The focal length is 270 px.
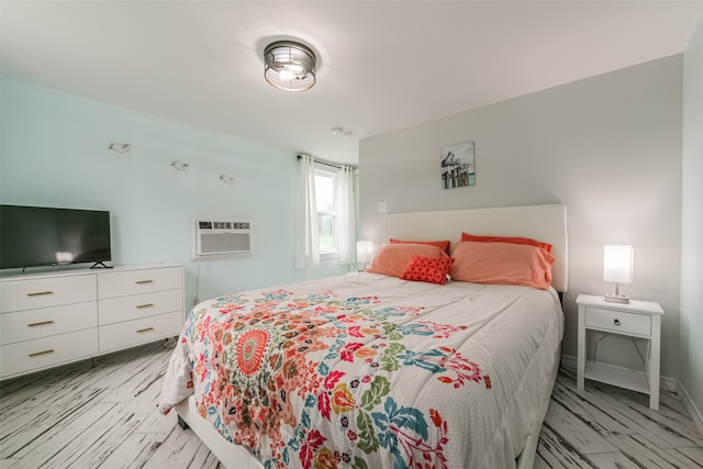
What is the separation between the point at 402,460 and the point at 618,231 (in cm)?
243

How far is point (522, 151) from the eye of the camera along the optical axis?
97.0 inches

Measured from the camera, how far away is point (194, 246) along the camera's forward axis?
3.11 metres

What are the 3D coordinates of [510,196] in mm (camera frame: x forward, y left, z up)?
(2537, -1491, 361)

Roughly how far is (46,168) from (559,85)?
4367 mm

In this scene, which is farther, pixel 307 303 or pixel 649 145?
pixel 649 145

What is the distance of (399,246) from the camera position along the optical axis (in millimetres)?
2668

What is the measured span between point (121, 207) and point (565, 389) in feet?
13.3

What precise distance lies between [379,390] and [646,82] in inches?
111

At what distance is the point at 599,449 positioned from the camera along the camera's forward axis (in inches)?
54.2

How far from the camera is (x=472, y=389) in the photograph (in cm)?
73

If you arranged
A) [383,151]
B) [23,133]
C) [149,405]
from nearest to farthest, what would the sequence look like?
1. [149,405]
2. [23,133]
3. [383,151]

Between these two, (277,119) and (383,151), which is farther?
(383,151)

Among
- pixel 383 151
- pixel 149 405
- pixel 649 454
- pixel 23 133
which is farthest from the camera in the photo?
pixel 383 151

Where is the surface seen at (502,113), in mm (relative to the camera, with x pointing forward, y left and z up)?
(2547, -1425, 1140)

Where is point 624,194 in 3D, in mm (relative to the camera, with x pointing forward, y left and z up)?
(2025, -2047, 297)

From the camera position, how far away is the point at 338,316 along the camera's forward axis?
4.23 feet

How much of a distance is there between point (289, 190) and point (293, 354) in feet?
11.0

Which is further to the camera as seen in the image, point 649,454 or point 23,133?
point 23,133

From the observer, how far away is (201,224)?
10.3 feet

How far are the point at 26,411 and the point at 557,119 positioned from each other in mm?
4394

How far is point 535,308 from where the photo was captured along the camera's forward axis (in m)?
1.51

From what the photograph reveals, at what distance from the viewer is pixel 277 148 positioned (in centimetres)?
389
